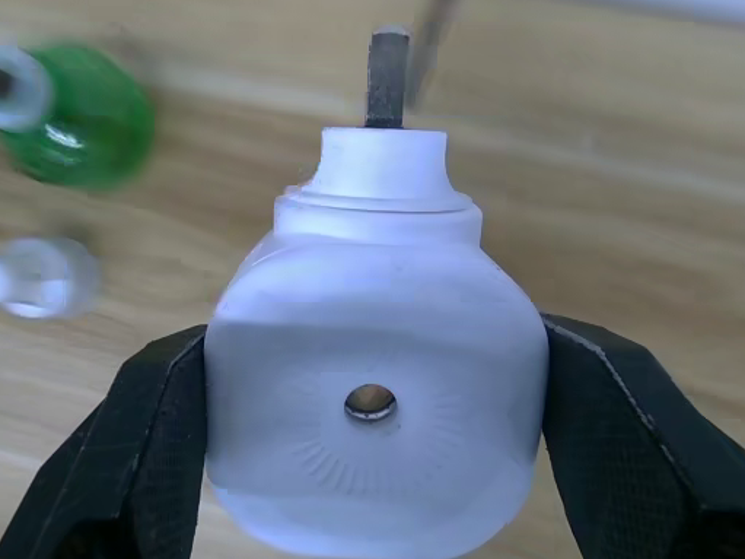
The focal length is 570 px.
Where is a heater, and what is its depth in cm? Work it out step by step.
Position in the image: (378, 407)
Opposite edges: (229, 286), (529, 302)
Apparent size = √((529 − 229)² + (302 − 286)²) = 300 px
Physical size ≈ 4.7 cm
Depth = focal length × physical size / apparent size = 570 × 4.7 / 300 = 8.9 cm
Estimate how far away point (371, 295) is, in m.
0.084
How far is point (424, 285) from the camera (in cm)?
8.4
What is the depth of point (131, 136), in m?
0.175
